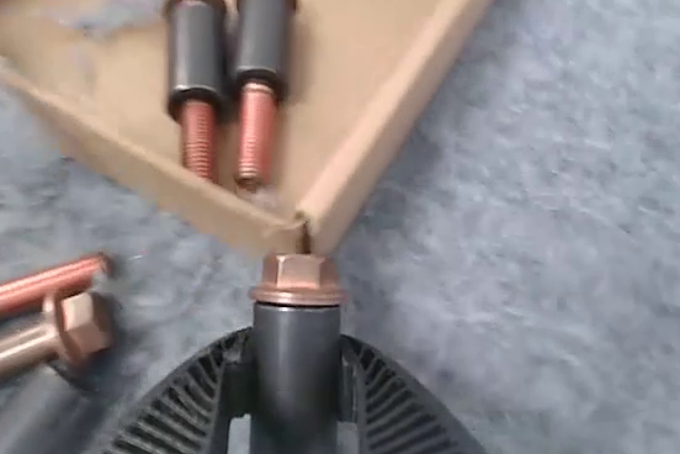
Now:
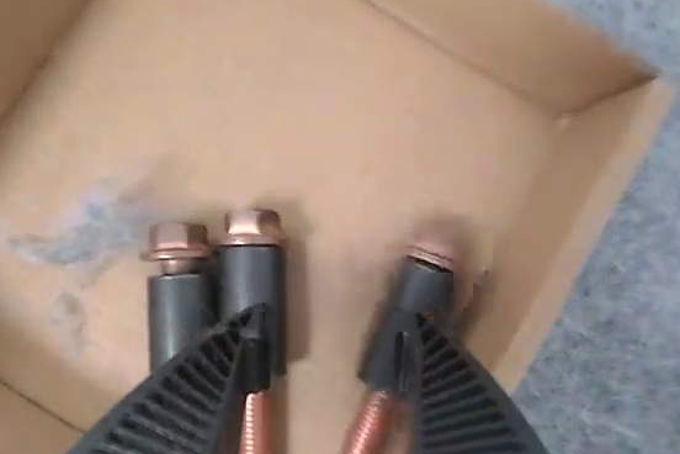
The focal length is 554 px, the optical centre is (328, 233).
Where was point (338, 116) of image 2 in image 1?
out of view
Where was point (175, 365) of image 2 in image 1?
on the gripper
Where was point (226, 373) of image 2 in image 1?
on the gripper
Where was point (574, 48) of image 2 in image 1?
out of view
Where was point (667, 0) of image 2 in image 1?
out of view
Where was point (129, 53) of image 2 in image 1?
out of view
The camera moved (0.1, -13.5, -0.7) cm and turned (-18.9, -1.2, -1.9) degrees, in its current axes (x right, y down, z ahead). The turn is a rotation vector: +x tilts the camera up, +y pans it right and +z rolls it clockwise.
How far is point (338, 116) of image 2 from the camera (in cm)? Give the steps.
Match in image 1: out of view, so can't triangulate
Estimated depth ≈ 16.4 cm
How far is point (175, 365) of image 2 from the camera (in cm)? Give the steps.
Match in image 1: it moves with the camera, so can't triangulate
Estimated depth ≈ 10.3 cm
